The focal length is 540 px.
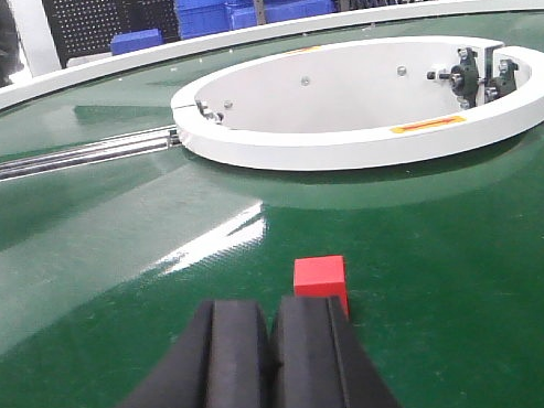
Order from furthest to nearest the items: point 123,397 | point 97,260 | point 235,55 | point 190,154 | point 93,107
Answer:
point 235,55, point 93,107, point 190,154, point 97,260, point 123,397

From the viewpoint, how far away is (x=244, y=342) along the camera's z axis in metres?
0.10

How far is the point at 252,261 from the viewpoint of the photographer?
47.6 centimetres

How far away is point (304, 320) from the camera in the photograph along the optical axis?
10.7cm

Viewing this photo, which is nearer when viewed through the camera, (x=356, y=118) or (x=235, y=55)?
(x=356, y=118)

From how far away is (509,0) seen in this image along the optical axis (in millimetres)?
1457

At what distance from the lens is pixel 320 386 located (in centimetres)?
9.1

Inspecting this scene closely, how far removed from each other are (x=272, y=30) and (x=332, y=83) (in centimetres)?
56.1

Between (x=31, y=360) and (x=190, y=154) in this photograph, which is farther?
(x=190, y=154)

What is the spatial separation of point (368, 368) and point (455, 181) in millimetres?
500

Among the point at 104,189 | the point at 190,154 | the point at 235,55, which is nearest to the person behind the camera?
the point at 104,189

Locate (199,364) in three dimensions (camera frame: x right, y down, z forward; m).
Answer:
(-0.013, 0.028, 0.096)

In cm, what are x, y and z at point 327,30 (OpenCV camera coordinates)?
(16.7, -52.8, 165.4)

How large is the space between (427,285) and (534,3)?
1284mm

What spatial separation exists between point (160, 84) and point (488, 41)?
71.7 centimetres

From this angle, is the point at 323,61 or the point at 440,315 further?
the point at 323,61

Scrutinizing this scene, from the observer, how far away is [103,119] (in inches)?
40.71

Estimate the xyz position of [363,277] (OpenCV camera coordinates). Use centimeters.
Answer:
(7.2, 5.8, 43.2)

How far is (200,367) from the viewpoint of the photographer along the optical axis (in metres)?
0.10

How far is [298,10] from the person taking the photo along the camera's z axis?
2494 mm

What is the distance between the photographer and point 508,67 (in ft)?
2.81

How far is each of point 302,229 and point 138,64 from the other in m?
1.16

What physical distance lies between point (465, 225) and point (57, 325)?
350mm
